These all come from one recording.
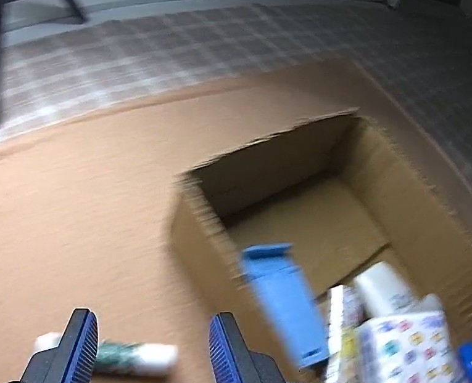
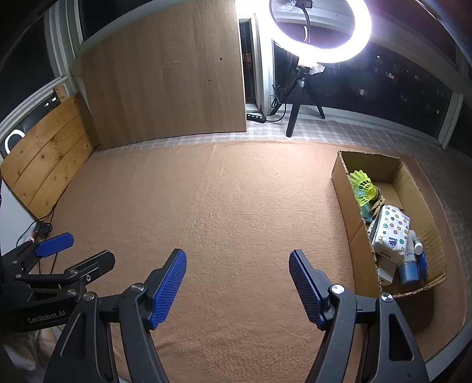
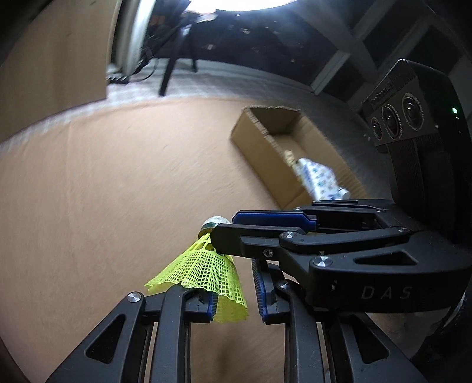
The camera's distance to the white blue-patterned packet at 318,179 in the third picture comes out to 24.0 cm.
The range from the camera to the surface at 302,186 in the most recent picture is 21.2 cm.
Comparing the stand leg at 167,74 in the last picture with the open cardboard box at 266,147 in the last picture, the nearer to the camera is the open cardboard box.
